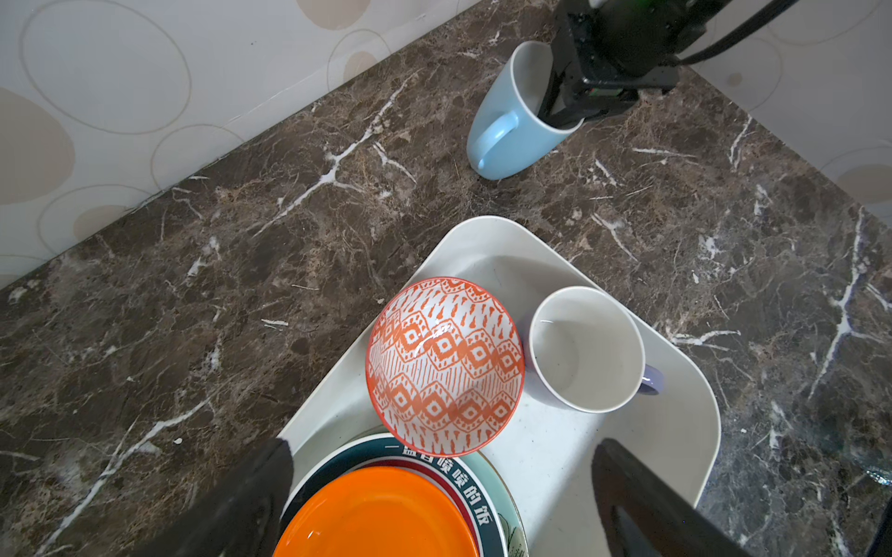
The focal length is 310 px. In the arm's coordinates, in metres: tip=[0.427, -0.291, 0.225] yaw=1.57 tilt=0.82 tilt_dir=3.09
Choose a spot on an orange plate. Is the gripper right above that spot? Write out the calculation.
Orange plate: pixel (379, 511)
Going straight down, the gripper lands at: (428, 423)
Gap right in the image ~ -0.036 m
Gap up in the image ~ -0.057 m
Image right, in the arm's axes = (cos(yaw), sin(yaw)) = (cos(1.57), sin(1.57)) = (0.001, 1.000)
Image up, in the arm's axes = (-sin(yaw), cos(yaw)) = (-1.000, 0.001)
Move = gap right * image right + gap up * image up = -0.036 * (0.001, 1.000) + (-0.057) * (-1.000, 0.001) = (0.057, -0.036) m
Target = tip + move = (0.427, -0.291) + (0.057, -0.036) = (0.484, -0.327) m
Distance to move = sqrt(0.057**2 + (-0.036)**2) = 0.067 m
Lined up (within 0.02 m)? 0.067 >= 0.02, so no
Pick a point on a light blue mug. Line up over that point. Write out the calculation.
Light blue mug: pixel (509, 138)
Going straight down, the gripper lands at: (428, 423)
Gap right in the image ~ 0.072 m
Gap up in the image ~ 0.225 m
Image right, in the arm's axes = (cos(yaw), sin(yaw)) = (cos(1.57), sin(1.57)) = (0.001, 1.000)
Image up, in the arm's axes = (-sin(yaw), cos(yaw)) = (-1.000, 0.001)
Move = gap right * image right + gap up * image up = 0.072 * (0.001, 1.000) + 0.225 * (-1.000, 0.001) = (-0.225, 0.072) m
Target = tip + move = (0.427, -0.291) + (-0.225, 0.072) = (0.202, -0.219) m
Distance to move = sqrt((-0.225)**2 + 0.072**2) = 0.236 m
Lined up before moving (within 0.02 m)? 0.236 >= 0.02, so no
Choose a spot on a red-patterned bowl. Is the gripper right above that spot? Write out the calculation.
Red-patterned bowl: pixel (444, 356)
Going straight down, the gripper lands at: (428, 423)
Gap right in the image ~ 0.014 m
Gap up in the image ~ 0.048 m
Image right, in the arm's axes = (cos(yaw), sin(yaw)) = (cos(1.57), sin(1.57)) = (0.001, 1.000)
Image up, in the arm's axes = (-sin(yaw), cos(yaw)) = (-1.000, 0.001)
Move = gap right * image right + gap up * image up = 0.014 * (0.001, 1.000) + 0.048 * (-1.000, 0.001) = (-0.048, 0.014) m
Target = tip + move = (0.427, -0.291) + (-0.048, 0.014) = (0.379, -0.277) m
Distance to move = sqrt((-0.048)**2 + 0.014**2) = 0.050 m
Lined up (within 0.02 m)? 0.050 >= 0.02, so no
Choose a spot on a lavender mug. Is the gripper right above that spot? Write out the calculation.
Lavender mug: pixel (583, 346)
Going straight down, the gripper lands at: (428, 423)
Gap right in the image ~ 0.149 m
Gap up in the image ~ 0.059 m
Image right, in the arm's axes = (cos(yaw), sin(yaw)) = (cos(1.57), sin(1.57)) = (0.001, 1.000)
Image up, in the arm's axes = (-sin(yaw), cos(yaw)) = (-1.000, 0.001)
Move = gap right * image right + gap up * image up = 0.149 * (0.001, 1.000) + 0.059 * (-1.000, 0.001) = (-0.059, 0.149) m
Target = tip + move = (0.427, -0.291) + (-0.059, 0.149) = (0.368, -0.142) m
Distance to move = sqrt((-0.059)**2 + 0.149**2) = 0.160 m
Lined up (within 0.02 m)? 0.160 >= 0.02, so no
